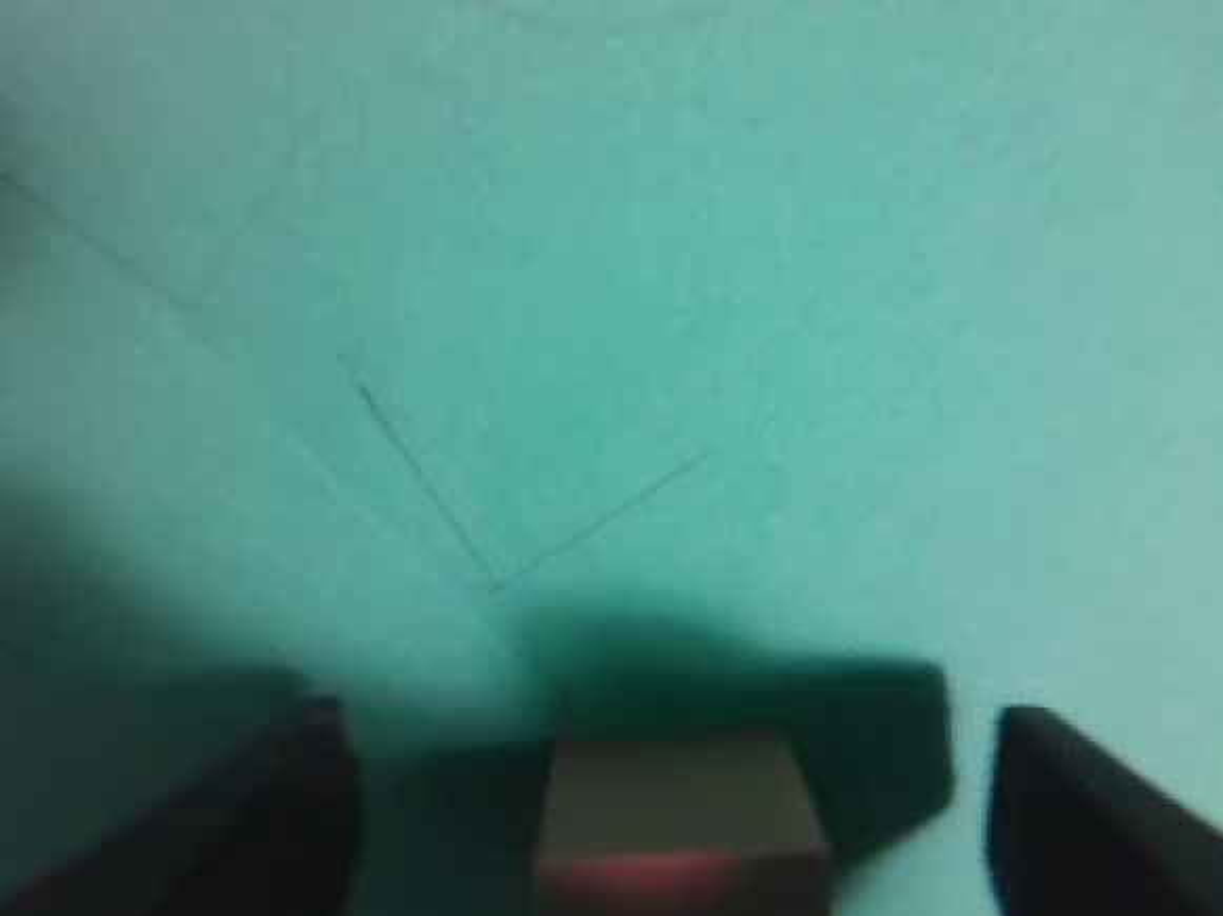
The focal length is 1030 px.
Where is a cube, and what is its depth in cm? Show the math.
Position in the image: (678, 868)
Edges: (533, 871), (832, 871)
Span in the image = 832 - 533 = 299 px
True span ≈ 3.0 cm
Distance from the camera = focal length · true span / span in the image = 1030 · 3.0 / 299 = 10.3 cm
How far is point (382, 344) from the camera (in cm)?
12.1
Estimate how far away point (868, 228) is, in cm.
12.1
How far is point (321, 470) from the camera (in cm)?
12.4
